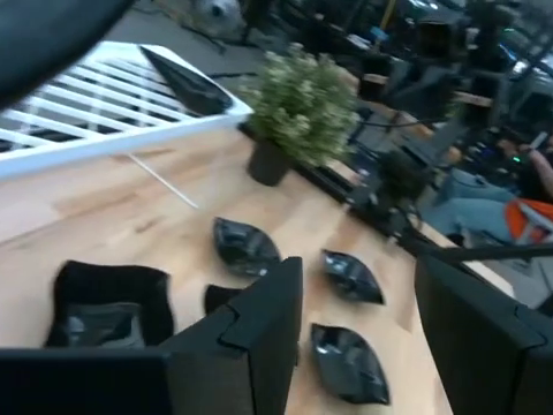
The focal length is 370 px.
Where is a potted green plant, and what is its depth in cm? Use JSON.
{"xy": [297, 96], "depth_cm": 53.7}
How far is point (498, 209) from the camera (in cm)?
225.8
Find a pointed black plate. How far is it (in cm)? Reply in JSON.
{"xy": [346, 361], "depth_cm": 39.6}
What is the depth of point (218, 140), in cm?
68.3
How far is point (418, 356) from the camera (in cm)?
50.4
